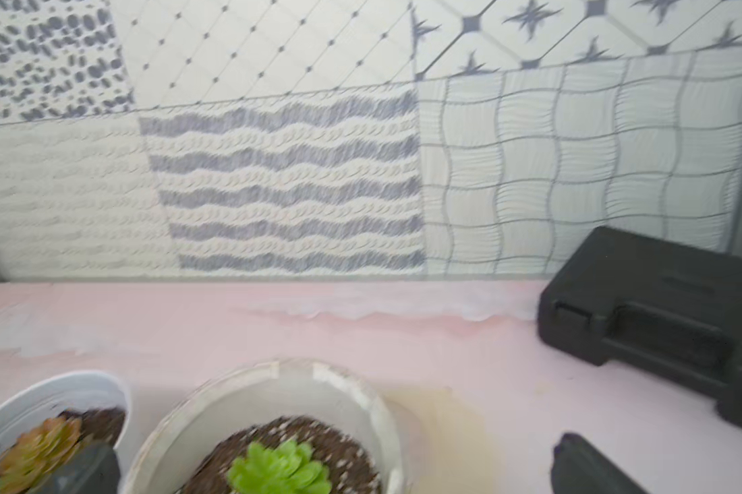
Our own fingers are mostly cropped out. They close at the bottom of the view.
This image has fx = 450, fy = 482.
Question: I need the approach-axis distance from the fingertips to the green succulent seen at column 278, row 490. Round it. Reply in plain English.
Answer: To be level with the green succulent seen at column 278, row 490, the gripper must still advance 0.11 meters.

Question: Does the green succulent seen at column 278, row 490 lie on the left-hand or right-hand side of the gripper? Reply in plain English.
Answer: Horizontally, the green succulent seen at column 278, row 490 is offset from the gripper to the left.

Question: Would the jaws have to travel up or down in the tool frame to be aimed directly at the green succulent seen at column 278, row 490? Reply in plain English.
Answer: In the gripper frame, the vertical direction toward the green succulent seen at column 278, row 490 is down.

